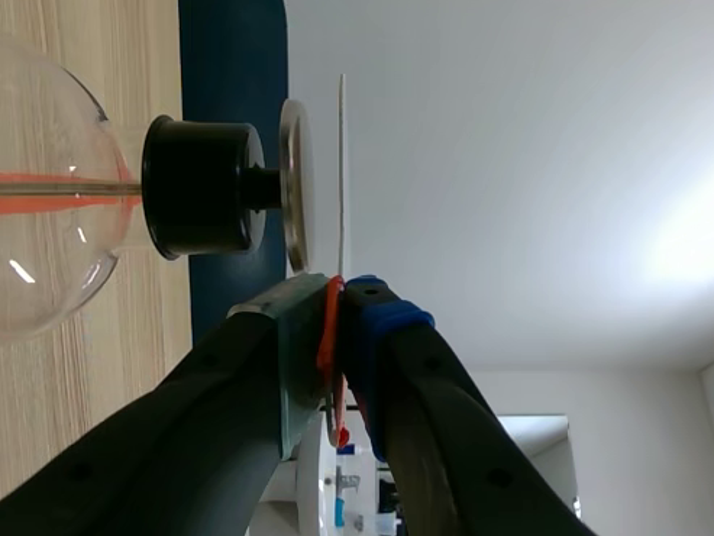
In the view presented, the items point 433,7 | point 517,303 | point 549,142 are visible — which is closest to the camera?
point 433,7

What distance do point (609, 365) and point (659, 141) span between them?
4.780ft

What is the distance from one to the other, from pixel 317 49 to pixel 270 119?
0.50m

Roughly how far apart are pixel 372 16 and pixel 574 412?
2.02m

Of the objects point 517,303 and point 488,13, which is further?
point 517,303

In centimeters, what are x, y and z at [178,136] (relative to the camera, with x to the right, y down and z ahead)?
(-4.5, -3.3, 14.6)

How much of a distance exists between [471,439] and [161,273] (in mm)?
427

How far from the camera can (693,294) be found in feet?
6.06

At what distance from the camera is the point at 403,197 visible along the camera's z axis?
1.46m

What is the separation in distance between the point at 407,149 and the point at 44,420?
109.8cm

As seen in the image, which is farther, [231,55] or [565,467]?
[565,467]

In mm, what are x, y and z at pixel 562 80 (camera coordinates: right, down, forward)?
(411, -376, 1112)

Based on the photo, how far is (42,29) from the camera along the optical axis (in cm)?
30.0

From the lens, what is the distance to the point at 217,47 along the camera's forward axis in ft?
1.94

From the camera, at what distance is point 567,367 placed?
2.46m

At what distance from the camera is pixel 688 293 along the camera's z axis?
1.84 m

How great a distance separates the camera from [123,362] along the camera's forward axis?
1.297ft

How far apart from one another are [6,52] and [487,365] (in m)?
2.46

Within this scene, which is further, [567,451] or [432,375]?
[567,451]

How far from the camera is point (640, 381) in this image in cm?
246.4

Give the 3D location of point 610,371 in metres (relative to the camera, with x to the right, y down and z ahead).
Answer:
(1.151, 0.470, 2.494)

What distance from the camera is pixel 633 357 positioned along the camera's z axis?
2.34 metres

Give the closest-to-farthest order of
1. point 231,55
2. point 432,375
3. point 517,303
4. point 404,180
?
point 432,375 → point 231,55 → point 404,180 → point 517,303
